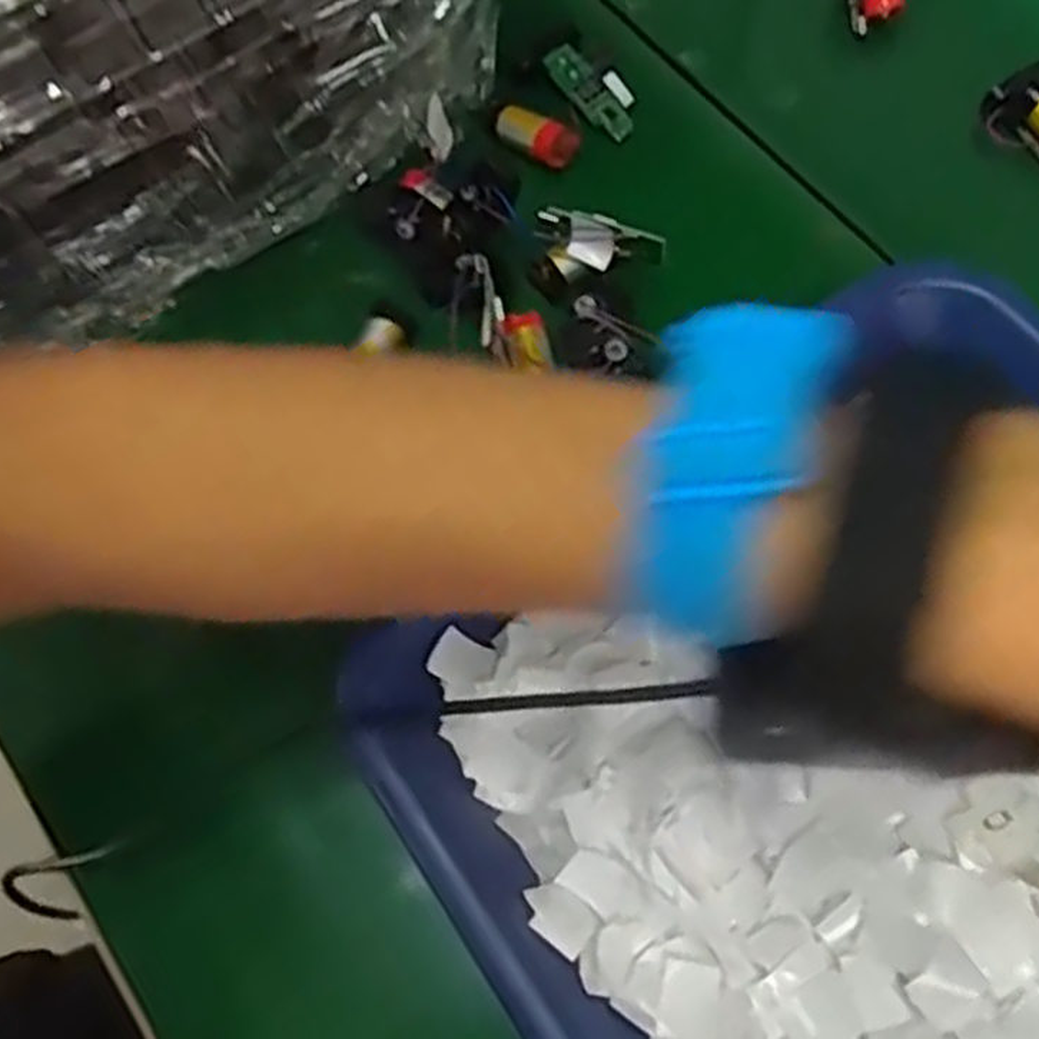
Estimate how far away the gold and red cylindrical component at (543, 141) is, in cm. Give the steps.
Edge pixels: (497, 114), (576, 154)
Actual size ≈ 3.4 cm
Size in pixels = √((576 − 497)² + (154 − 114)²) = 89 px
Focal length ≈ 1060 px
Depth = focal length × actual size / size in pixels = 1060 × 3.4 / 89 = 40.5 cm
